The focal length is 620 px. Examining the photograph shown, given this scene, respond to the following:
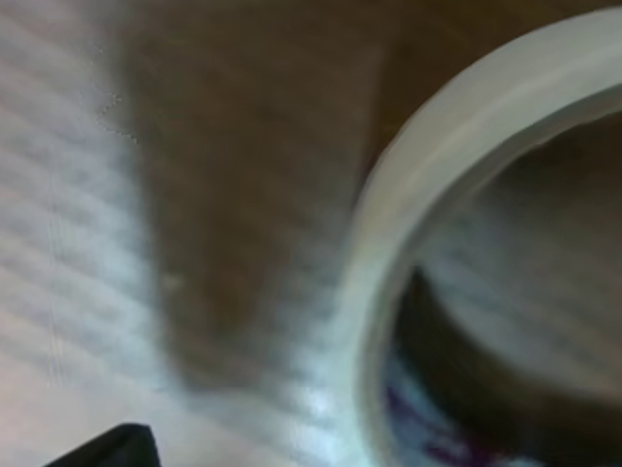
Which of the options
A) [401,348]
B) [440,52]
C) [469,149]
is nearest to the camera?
[469,149]

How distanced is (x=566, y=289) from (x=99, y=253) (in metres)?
0.08

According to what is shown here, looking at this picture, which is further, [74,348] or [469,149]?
[74,348]

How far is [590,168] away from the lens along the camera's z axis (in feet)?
0.28

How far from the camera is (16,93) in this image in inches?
3.79

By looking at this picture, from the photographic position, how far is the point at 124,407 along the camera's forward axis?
0.388 feet

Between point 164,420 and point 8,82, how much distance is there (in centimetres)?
6.2

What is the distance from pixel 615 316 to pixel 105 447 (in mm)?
80

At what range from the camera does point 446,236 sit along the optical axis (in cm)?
9.5

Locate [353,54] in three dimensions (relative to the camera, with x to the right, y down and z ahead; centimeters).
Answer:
(0.6, -2.5, 8.6)

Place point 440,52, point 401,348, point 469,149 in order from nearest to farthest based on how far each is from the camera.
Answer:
point 469,149 < point 440,52 < point 401,348

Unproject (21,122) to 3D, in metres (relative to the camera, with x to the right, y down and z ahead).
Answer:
(-0.041, -0.016, 0.098)

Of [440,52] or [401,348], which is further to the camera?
[401,348]

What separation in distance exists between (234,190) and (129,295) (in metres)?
0.03

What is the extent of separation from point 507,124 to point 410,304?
4.5 cm

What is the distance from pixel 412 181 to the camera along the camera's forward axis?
0.217ft

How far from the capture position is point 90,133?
97 millimetres

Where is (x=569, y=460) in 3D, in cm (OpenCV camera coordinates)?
(4.9, 4.3, 10.9)

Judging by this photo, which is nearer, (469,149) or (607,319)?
(469,149)

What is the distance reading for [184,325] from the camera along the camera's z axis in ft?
0.36

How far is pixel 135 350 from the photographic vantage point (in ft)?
0.37

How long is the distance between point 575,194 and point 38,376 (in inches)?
3.84

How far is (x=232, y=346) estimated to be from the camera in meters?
0.11
